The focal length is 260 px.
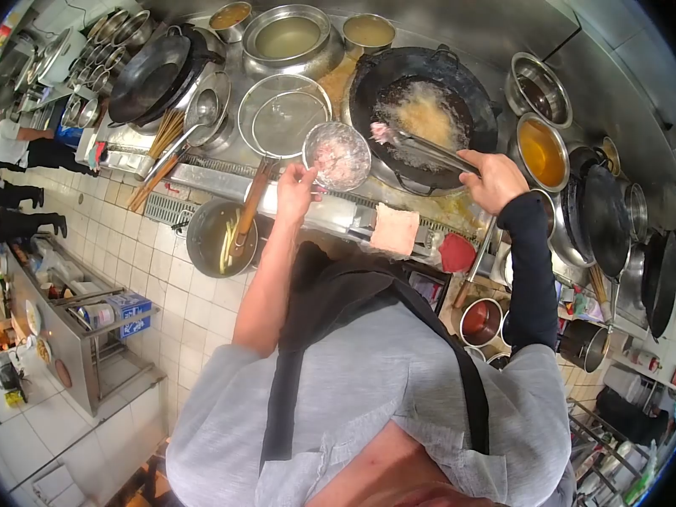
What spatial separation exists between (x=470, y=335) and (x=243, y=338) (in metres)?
0.65

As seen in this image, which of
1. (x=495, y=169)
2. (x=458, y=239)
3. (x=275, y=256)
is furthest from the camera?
(x=458, y=239)

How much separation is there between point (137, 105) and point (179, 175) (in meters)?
0.35

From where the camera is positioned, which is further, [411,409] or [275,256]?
[275,256]

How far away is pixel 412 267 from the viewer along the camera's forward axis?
1064mm

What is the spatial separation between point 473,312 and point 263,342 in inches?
29.40

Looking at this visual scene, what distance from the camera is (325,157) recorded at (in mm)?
600

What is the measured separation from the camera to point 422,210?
803 millimetres

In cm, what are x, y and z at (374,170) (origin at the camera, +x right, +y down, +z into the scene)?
(11.6, -26.3, 78.9)

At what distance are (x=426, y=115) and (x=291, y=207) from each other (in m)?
0.52

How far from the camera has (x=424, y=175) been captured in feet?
2.29

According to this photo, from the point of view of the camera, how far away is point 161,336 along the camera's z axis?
4.912ft

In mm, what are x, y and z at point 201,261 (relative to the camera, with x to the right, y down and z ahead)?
(-569, 35, 979)

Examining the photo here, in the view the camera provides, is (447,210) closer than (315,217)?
No

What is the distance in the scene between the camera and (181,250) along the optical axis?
151.4 centimetres

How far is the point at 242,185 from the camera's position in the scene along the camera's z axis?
2.493 feet

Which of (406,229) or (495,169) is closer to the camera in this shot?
(495,169)

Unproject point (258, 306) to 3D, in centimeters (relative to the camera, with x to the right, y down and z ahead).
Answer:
(-14.1, 9.5, 43.8)

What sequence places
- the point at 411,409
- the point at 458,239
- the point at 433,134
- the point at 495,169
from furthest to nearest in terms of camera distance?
1. the point at 458,239
2. the point at 433,134
3. the point at 495,169
4. the point at 411,409

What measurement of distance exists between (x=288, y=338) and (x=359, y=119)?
63.4 cm

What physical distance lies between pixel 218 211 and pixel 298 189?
2.126 ft

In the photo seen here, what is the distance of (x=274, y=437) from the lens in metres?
0.18

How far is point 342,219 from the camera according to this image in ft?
2.35
